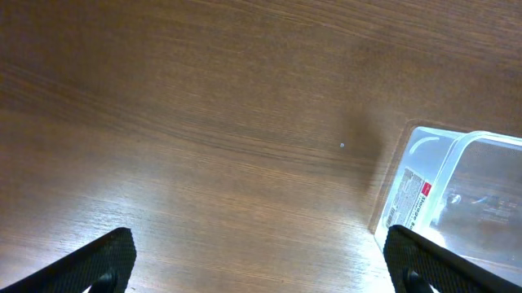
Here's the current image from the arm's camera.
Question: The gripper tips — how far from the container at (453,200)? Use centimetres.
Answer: It measures 36 cm.

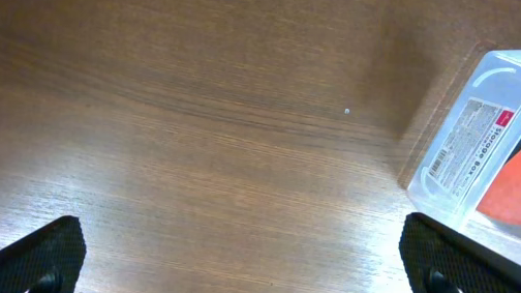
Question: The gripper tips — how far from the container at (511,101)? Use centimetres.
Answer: It measures 26 cm.

